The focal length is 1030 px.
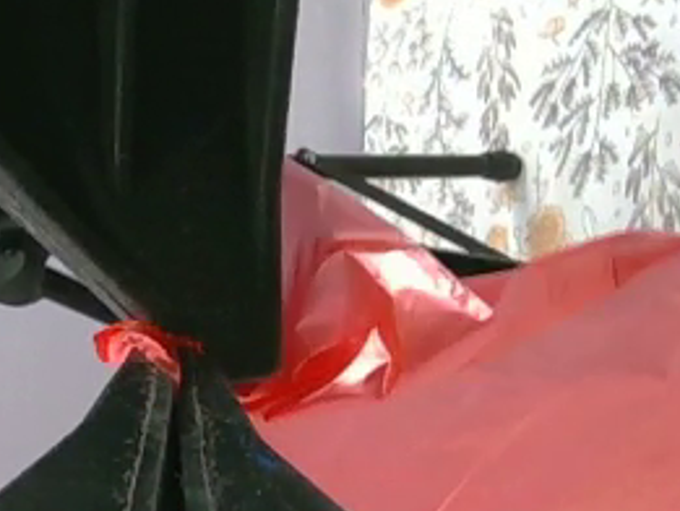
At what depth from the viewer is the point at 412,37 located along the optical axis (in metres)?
0.72

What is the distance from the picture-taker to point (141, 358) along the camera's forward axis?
132 millimetres

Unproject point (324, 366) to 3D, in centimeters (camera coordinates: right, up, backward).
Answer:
(-0.3, -1.8, -16.7)

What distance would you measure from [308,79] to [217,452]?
0.69 meters

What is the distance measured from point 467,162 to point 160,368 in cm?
47.3

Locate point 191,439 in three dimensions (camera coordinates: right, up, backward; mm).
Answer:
(-15, -19, -103)

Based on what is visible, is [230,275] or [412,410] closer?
[230,275]

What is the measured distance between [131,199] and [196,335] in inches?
0.88

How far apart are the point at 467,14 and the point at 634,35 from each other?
145mm

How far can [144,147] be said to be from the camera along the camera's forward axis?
13.9 centimetres

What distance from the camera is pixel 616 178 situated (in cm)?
55.2

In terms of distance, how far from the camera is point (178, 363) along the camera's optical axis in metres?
0.13

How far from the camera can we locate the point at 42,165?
13.1 cm

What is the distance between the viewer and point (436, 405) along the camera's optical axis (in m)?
0.19

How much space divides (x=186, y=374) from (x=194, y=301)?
0.02 meters

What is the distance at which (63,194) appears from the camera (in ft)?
0.44

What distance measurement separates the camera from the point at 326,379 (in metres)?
0.17

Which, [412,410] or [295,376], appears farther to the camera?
[412,410]

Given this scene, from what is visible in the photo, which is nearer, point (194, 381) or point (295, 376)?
point (194, 381)

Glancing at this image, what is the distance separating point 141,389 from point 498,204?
52.0cm

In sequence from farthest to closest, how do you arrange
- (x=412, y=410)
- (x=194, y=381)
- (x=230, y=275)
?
1. (x=412, y=410)
2. (x=230, y=275)
3. (x=194, y=381)

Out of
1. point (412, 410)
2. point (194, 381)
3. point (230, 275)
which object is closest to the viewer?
point (194, 381)

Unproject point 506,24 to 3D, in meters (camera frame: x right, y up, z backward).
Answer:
(0.099, 0.140, -0.642)
